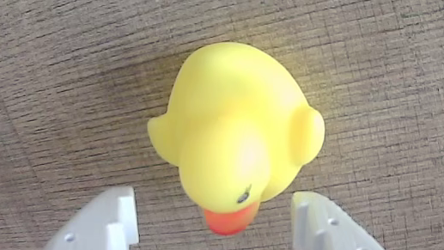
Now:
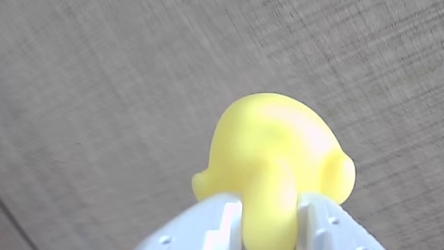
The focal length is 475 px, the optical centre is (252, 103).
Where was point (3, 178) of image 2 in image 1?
out of view
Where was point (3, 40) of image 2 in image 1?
out of view
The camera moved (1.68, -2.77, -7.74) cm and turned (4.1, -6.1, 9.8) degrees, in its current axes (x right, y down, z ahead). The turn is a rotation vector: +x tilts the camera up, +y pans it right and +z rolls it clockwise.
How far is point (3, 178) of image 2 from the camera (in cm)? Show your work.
Match in image 1: out of view, so can't triangulate
Depth by eye ≈ 22.5 cm
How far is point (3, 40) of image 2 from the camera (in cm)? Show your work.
Match in image 1: out of view, so can't triangulate
Depth by eye ≈ 18.7 cm
